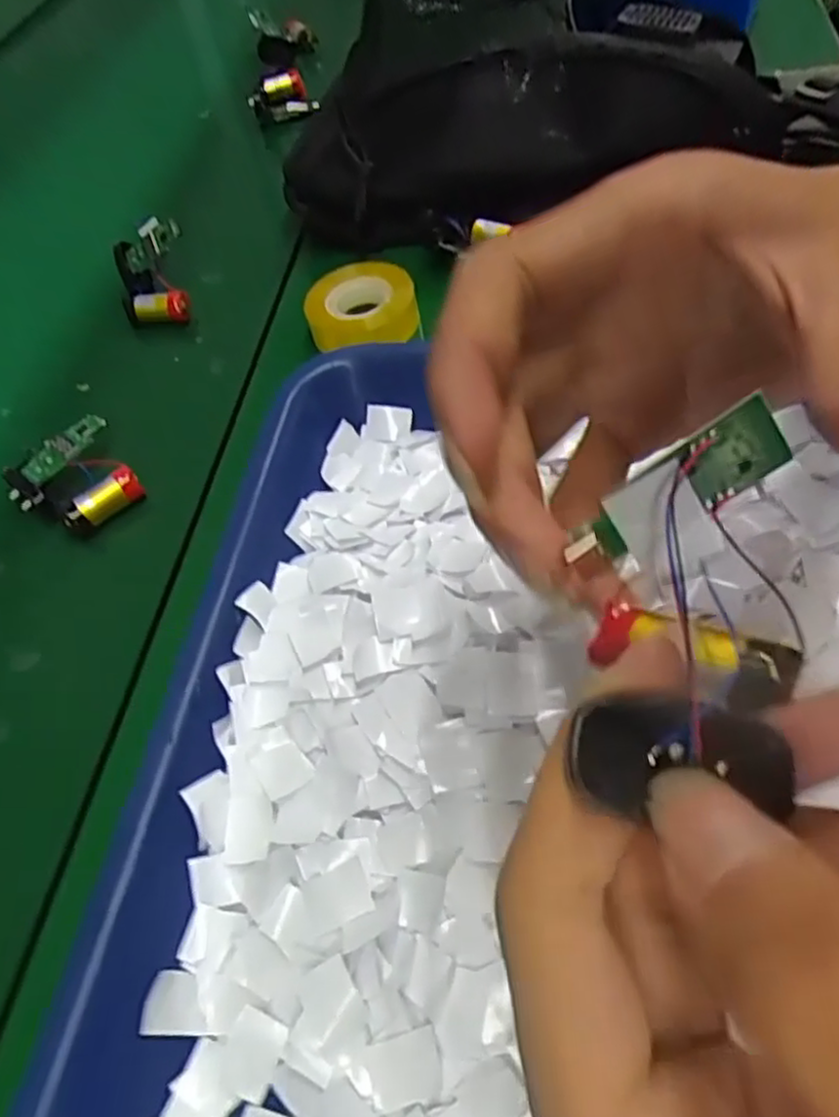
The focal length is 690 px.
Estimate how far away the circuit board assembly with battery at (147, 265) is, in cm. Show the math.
Edges: (151, 217), (167, 324)
Real span ≈ 6.2 cm
Apparent span = √((167 - 151)² + (324 - 217)²) = 108 px
Distance = focal length · real span / apparent span = 690 · 6.2 / 108 = 39.6 cm
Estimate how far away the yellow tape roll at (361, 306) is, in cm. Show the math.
Edges: (303, 307), (419, 307)
Real span ≈ 6.1 cm
Apparent span = 419 - 303 = 116 px
Distance = focal length · real span / apparent span = 690 · 6.1 / 116 = 36.3 cm
